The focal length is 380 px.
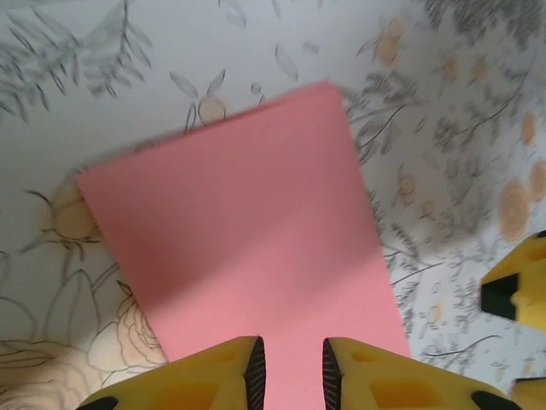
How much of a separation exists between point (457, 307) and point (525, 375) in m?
0.11

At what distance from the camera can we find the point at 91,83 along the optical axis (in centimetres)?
10.3

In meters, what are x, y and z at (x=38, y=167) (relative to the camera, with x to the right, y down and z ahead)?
(-0.058, -0.009, 0.097)

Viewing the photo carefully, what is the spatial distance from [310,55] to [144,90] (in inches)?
2.52

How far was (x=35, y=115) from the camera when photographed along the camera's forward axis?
9.6 cm

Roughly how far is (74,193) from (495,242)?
0.22 metres

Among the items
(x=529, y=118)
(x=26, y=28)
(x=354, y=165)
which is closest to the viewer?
(x=26, y=28)

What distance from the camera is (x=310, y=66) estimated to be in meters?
0.14

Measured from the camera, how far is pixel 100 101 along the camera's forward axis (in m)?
0.10

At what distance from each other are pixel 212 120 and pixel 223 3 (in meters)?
0.04

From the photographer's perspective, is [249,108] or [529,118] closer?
[249,108]

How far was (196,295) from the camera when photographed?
0.395 feet

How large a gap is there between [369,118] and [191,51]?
0.08 metres

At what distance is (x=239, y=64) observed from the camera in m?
0.13

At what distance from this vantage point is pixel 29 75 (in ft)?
0.31

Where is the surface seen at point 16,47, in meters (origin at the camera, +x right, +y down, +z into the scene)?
(-0.061, -0.037, 0.094)

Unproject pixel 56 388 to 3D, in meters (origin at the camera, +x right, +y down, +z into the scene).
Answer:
(-0.056, 0.048, 0.100)

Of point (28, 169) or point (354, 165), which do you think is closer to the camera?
point (28, 169)

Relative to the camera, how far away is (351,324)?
158 mm

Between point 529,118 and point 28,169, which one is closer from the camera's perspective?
point 28,169

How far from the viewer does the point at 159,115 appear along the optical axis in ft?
0.37

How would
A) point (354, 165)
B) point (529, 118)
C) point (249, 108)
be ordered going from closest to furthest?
point (249, 108), point (354, 165), point (529, 118)

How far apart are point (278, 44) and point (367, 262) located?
93 millimetres
